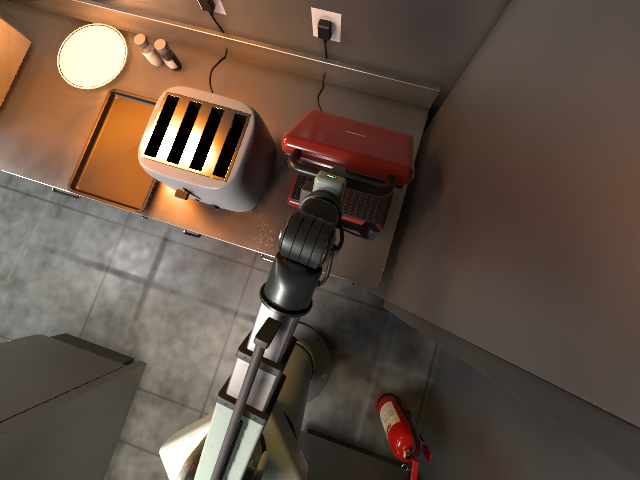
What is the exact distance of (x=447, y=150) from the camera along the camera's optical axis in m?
0.61

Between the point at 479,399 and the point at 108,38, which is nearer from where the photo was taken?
the point at 108,38

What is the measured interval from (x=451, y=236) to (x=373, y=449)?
163.0cm

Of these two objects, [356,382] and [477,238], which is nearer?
[477,238]

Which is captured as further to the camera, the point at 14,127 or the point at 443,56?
the point at 14,127

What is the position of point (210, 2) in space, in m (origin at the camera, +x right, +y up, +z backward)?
(-0.296, 0.641, -0.692)

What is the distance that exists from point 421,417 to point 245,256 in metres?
1.45

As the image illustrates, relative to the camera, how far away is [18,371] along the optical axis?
1.22 meters

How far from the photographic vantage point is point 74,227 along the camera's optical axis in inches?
69.23

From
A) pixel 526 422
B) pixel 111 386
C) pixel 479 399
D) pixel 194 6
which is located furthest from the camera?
pixel 111 386

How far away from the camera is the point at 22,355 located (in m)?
1.33

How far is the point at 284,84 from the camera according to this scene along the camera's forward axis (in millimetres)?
856

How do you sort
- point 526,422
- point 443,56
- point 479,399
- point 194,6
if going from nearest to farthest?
point 443,56
point 194,6
point 526,422
point 479,399

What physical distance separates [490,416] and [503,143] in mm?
1159

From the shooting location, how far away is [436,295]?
42.7cm

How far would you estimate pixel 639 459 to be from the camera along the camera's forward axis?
13.4cm

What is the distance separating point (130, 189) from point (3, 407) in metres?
1.05

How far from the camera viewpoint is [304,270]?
35.1cm

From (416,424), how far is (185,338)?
4.920 feet

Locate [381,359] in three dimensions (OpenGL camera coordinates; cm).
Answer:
(37.5, -72.8, -156.3)

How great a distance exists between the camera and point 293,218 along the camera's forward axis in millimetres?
330

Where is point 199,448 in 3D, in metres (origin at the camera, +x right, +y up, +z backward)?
(-0.296, -0.512, -0.629)

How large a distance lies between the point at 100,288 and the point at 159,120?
1.60m
